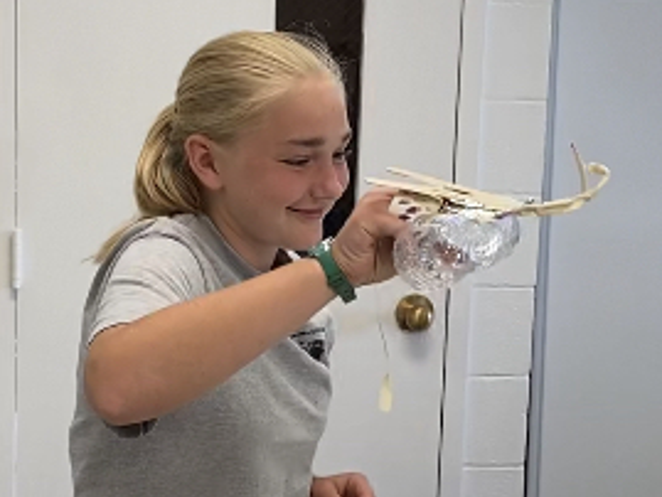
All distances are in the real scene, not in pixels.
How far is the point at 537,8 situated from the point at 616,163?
433mm

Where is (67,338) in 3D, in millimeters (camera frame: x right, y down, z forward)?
(-550, 188, 3418)

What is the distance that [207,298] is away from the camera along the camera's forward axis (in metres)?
1.54

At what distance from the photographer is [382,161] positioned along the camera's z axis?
138 inches

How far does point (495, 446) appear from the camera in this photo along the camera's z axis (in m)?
3.65

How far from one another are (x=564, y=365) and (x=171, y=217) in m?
2.15

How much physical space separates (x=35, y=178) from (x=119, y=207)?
0.18 metres

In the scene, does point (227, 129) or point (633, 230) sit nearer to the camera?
point (227, 129)

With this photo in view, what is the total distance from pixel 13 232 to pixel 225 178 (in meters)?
1.71

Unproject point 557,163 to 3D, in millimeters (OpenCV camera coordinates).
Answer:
(516, -193, 3708)

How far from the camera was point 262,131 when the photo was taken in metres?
1.72

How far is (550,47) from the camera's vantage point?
141 inches

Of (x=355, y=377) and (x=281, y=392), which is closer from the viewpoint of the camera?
(x=281, y=392)

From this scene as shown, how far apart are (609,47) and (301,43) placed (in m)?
1.96

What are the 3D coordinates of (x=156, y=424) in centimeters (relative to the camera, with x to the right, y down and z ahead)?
(-18, 18, 164)

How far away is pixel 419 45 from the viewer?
3473 mm

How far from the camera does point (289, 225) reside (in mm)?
1746

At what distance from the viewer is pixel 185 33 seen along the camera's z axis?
3389 millimetres

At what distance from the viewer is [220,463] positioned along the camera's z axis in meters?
1.66

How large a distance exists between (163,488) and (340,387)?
6.20 feet

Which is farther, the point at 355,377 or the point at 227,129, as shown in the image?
the point at 355,377
